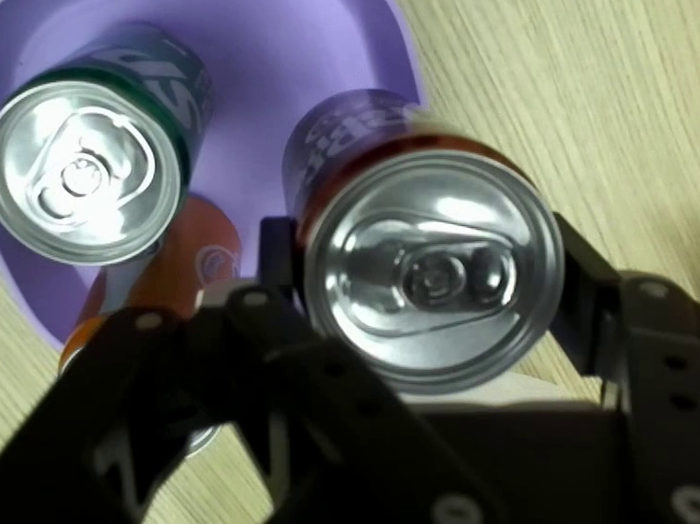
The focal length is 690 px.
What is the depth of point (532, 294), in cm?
13.9
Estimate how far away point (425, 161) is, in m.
0.135
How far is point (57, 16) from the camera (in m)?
0.276
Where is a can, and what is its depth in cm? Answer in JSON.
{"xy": [91, 144], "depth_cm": 18.1}
